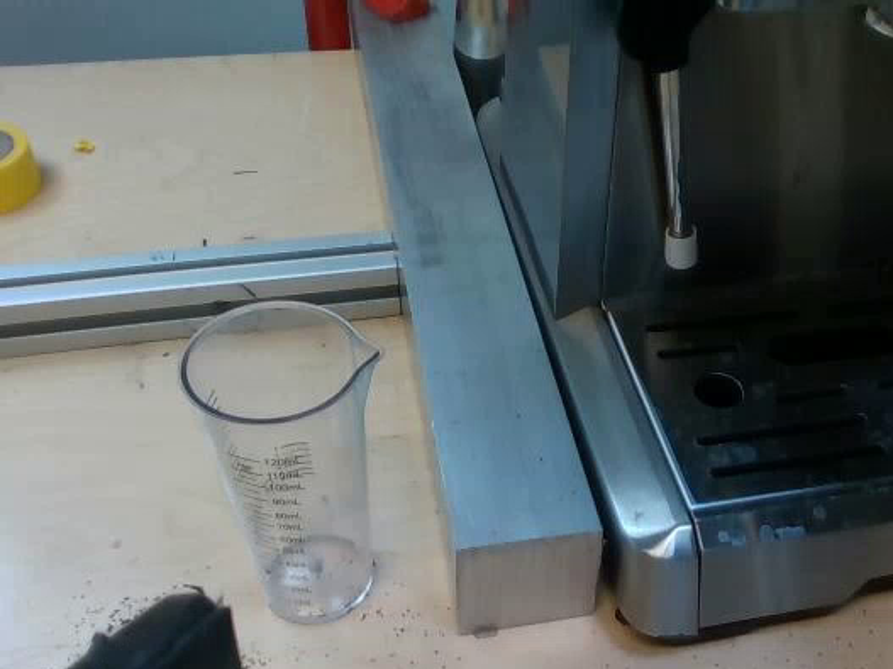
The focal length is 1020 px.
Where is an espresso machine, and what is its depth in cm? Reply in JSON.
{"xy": [815, 339], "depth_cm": 41.4}
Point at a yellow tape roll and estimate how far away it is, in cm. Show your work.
Pixel: (12, 165)
Edges: (22, 129), (22, 209)
Size in the image = 209 - 129 = 80 px
Physical size ≈ 4.3 cm
Depth = focal length · physical size / size in the image = 1020 · 4.3 / 80 = 54.8 cm
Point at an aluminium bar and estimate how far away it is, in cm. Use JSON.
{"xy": [492, 388], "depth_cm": 39.4}
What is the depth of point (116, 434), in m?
0.427
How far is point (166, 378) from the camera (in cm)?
45.1
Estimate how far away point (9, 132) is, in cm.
53.5
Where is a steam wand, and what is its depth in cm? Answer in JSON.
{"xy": [676, 170], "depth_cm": 37.7}
